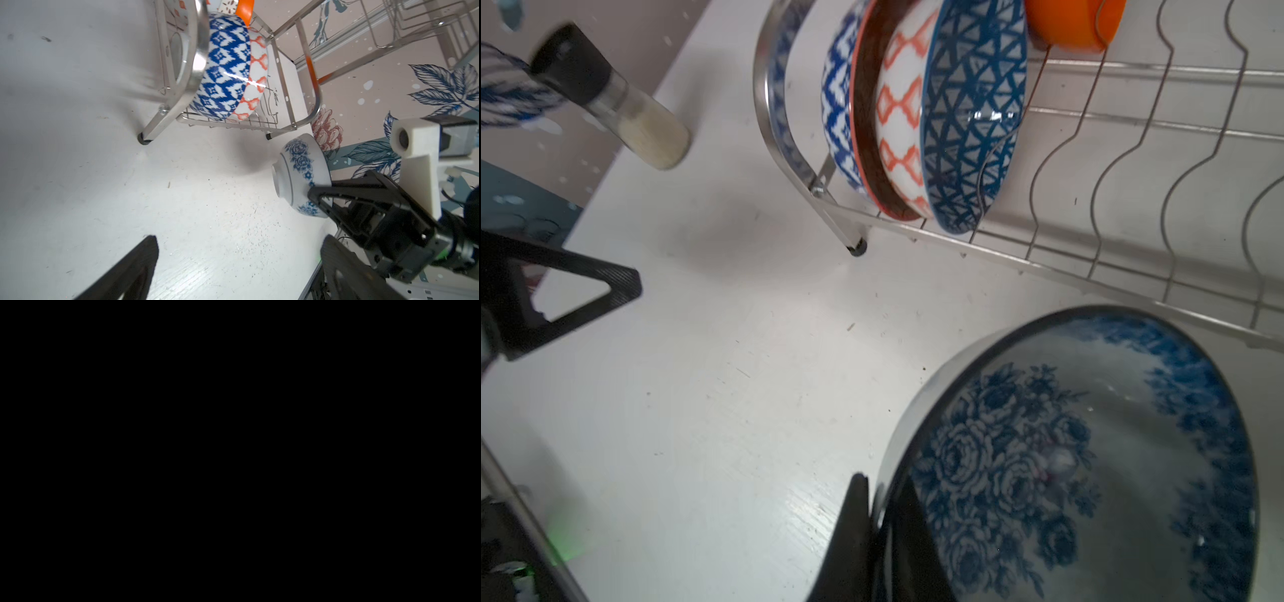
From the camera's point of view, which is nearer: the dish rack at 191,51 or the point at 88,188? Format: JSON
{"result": "dish rack at 191,51"}
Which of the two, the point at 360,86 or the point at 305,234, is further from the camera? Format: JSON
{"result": "point at 360,86"}
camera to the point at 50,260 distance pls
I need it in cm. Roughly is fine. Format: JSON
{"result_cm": 14}
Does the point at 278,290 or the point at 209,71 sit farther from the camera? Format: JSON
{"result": "point at 278,290"}
